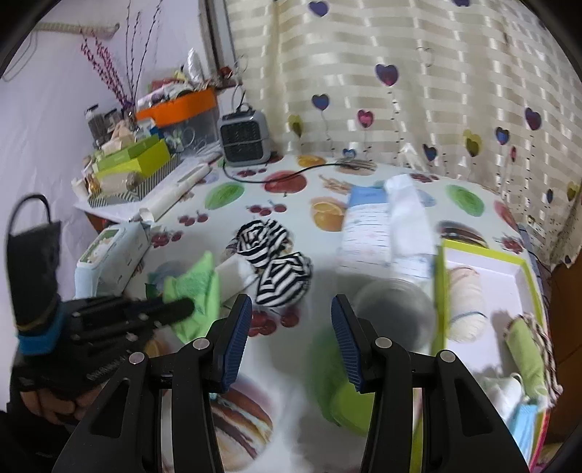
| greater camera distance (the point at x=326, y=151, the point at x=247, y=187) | the point at x=326, y=151 |
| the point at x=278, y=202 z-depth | 15 inches |
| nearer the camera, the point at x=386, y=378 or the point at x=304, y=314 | the point at x=386, y=378 |
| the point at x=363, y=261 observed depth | 7 inches |
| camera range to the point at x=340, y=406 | 6 inches |
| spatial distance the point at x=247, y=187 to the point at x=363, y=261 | 13 inches |
